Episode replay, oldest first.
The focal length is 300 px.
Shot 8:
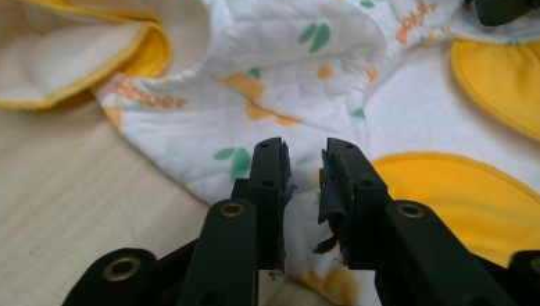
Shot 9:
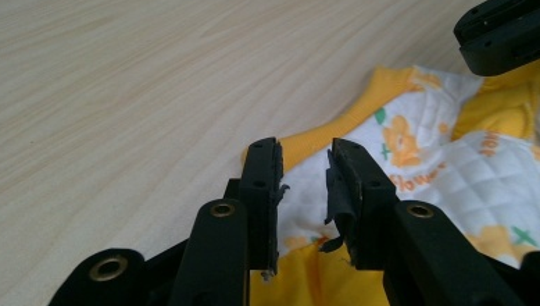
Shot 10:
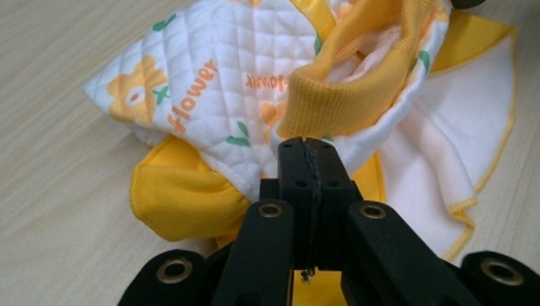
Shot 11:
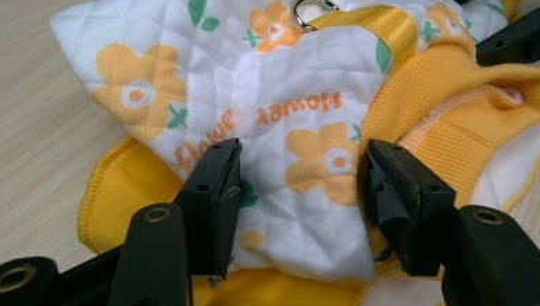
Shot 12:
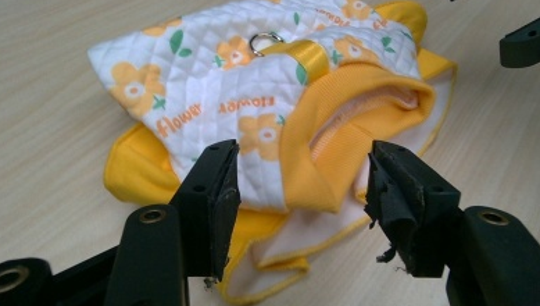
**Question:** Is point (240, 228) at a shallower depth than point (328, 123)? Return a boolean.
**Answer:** true

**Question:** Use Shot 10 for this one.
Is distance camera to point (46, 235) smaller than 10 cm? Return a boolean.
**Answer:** false

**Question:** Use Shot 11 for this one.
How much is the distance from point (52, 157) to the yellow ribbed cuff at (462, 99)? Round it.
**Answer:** 17 cm

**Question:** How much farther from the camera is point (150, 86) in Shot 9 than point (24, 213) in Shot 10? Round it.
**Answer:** 4 cm

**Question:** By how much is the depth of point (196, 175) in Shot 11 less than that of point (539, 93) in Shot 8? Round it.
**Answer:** 7 cm

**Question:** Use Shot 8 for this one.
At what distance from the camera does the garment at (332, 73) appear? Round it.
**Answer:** 13 cm

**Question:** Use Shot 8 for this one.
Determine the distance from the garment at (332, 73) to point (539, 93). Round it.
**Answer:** 11 cm

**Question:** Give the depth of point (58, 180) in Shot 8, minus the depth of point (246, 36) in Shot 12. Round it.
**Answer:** -8 cm

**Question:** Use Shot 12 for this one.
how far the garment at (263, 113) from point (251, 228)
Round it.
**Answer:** 6 cm

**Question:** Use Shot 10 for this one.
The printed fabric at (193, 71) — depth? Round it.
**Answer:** 12 cm

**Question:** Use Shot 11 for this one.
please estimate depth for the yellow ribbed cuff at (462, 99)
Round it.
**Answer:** 12 cm

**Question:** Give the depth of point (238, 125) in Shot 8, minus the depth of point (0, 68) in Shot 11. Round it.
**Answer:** -3 cm

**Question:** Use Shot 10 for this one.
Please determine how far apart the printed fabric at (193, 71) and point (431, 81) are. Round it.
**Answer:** 15 cm

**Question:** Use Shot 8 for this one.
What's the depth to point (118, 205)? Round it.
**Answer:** 11 cm

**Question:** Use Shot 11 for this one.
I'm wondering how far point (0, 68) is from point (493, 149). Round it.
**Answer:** 22 cm

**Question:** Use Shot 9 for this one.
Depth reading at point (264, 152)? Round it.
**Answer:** 9 cm

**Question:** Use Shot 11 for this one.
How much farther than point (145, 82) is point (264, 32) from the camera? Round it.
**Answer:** 4 cm

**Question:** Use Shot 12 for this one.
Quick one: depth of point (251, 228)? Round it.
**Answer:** 14 cm

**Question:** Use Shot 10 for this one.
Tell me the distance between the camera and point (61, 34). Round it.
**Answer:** 21 cm

